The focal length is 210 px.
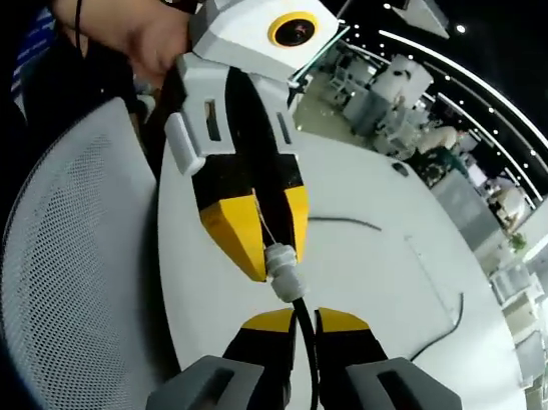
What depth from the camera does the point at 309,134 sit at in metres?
0.70

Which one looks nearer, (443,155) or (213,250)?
(213,250)

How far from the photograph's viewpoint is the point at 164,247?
263mm

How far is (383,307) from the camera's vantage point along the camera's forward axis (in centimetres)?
32.1

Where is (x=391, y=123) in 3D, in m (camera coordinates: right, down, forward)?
(1.898, -1.369, 2.920)

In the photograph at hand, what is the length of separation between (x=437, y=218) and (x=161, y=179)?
0.99 meters

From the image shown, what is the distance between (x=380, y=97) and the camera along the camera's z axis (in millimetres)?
2910

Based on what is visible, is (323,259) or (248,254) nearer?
(248,254)

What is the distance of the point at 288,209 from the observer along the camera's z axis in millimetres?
126

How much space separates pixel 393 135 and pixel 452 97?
2.80 m

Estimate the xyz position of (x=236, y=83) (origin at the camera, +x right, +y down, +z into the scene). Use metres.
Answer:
(-0.027, -0.082, 0.126)

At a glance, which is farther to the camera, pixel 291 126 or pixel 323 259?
pixel 323 259

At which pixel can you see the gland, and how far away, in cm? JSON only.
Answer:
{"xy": [281, 269], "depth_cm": 10.9}

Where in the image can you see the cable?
(309, 342)

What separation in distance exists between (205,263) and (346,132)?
138.91 inches

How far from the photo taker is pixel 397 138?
9.116ft

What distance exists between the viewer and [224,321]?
22.9 centimetres

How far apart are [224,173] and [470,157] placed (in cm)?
401.7

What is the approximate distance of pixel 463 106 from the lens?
307.8 cm
